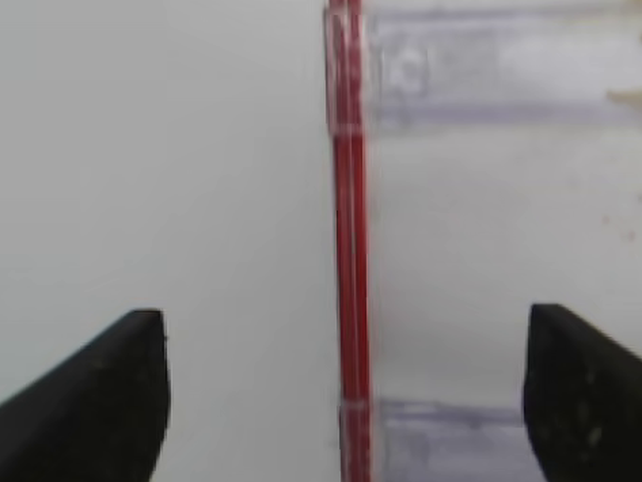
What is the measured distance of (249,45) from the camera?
222 mm

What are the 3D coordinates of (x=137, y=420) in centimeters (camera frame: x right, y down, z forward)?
(-2.9, 2.8, 10.8)

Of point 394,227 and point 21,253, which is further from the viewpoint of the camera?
point 21,253

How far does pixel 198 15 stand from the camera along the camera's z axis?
0.222 m

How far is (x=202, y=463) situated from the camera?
28.3cm

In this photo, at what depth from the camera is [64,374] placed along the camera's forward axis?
9.4cm

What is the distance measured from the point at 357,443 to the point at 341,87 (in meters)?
0.137

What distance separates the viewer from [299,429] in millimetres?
268

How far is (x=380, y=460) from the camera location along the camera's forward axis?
0.870 ft

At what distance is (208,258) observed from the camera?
25.1cm

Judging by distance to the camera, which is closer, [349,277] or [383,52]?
[383,52]

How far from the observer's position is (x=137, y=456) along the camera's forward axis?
10.9 cm

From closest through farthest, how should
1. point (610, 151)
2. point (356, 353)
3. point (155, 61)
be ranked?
point (610, 151) → point (155, 61) → point (356, 353)

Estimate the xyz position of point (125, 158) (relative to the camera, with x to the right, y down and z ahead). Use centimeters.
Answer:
(-7.1, -3.0, 24.5)

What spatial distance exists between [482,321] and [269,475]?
11.0cm

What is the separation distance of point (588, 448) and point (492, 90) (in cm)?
14.1

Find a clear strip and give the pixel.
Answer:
[558, 61]

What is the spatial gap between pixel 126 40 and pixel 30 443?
0.182m
